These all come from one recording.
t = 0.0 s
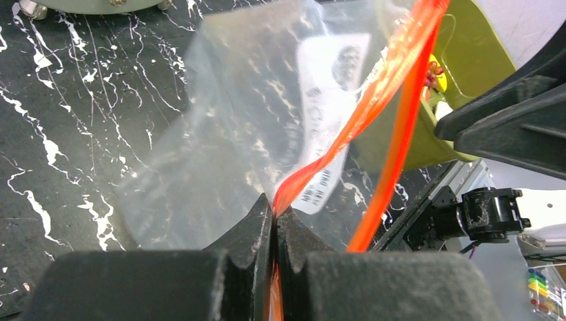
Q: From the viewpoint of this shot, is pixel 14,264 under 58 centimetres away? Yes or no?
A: yes
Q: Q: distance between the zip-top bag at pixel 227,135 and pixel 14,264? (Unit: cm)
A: Close to 26.3 centimetres.
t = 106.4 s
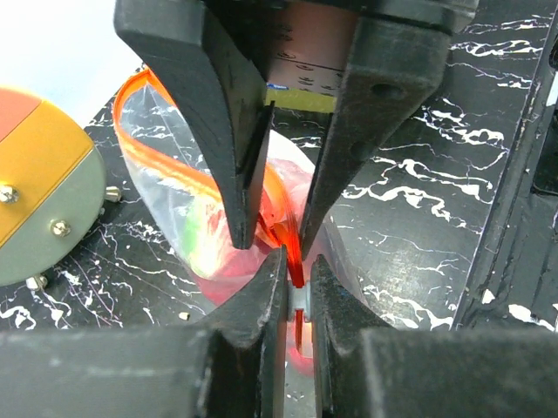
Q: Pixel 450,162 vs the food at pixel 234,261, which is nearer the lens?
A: The food at pixel 234,261 is closest.
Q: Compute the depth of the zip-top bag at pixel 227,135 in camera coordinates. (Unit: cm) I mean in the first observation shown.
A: 41.2 centimetres, roughly.
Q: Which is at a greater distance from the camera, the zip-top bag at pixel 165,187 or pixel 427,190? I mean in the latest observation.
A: Pixel 427,190, it's more distant.
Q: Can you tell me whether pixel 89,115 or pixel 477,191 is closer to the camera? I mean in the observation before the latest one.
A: pixel 89,115
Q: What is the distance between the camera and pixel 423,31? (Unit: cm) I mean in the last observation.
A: Its depth is about 7.8 centimetres.
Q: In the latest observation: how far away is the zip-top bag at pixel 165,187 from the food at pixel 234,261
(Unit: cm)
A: That's roughly 5.5 centimetres.
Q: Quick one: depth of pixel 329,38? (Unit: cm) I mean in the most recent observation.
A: It's 9.8 centimetres away.
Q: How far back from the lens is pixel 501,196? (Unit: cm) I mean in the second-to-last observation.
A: Somewhere near 44.8 centimetres.
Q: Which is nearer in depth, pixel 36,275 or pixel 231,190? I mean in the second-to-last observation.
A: It's pixel 36,275.
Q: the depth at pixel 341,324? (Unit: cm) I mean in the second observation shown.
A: It's roughly 7.7 centimetres from the lens.
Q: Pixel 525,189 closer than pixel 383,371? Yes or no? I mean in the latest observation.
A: no
